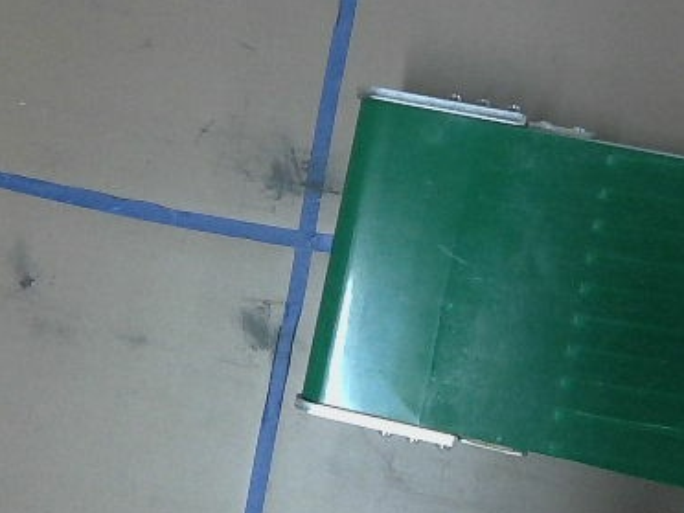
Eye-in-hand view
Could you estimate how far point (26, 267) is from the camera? Depth: 51.7 cm.
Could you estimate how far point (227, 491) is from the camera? Depth: 49.4 cm.
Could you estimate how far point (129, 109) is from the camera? Depth: 50.4 cm.
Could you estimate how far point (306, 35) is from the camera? Depth: 48.4 cm.
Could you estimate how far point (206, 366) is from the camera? Depth: 49.6 cm.
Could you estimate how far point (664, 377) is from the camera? Depth: 38.0 cm.
